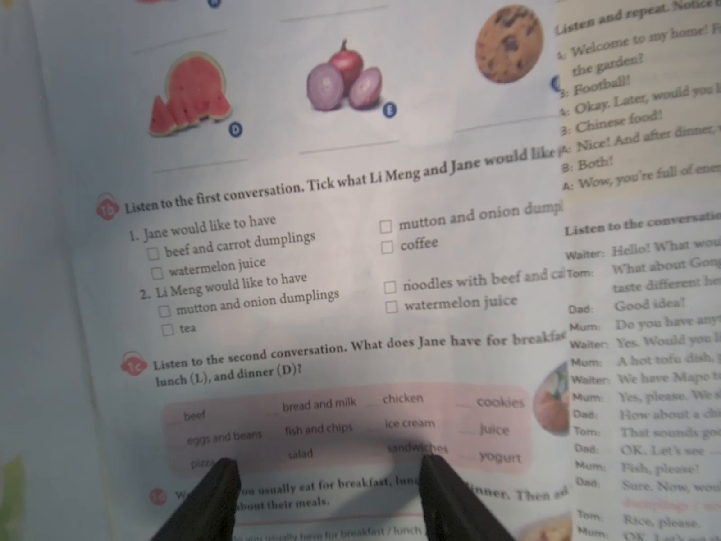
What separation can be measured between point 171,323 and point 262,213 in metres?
0.048

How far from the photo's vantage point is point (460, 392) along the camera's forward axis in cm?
10.1

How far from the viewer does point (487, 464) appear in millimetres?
104

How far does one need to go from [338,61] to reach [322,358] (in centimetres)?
8.6

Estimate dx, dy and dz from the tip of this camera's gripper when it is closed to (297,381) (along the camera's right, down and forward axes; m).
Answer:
(-0.012, -0.019, 0.007)

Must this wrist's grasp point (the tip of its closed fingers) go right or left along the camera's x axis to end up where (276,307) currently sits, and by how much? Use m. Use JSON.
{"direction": "left", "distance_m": 0.019}

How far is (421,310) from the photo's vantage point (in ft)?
0.322

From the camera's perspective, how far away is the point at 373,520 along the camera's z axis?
0.105 meters

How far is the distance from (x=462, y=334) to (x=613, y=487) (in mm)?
70

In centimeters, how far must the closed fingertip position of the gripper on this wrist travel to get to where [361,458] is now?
1.5

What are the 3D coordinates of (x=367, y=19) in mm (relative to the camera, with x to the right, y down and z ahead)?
(2, -69, 92)

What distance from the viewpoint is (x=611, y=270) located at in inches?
4.01

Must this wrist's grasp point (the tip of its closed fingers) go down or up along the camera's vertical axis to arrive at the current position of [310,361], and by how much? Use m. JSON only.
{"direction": "up", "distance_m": 0.026}

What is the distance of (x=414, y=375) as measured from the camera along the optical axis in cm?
10.0

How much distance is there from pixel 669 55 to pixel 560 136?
3.7 centimetres

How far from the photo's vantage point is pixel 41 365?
0.098 metres

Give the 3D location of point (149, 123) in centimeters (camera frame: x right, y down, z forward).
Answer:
(-6.9, -4.5, 9.4)

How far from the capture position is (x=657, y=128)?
10.2cm

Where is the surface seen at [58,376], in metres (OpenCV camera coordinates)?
(-0.111, 0.036, 0.099)

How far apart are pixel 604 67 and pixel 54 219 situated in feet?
0.598

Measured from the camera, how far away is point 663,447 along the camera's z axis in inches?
4.15

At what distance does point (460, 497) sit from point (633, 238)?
89 millimetres
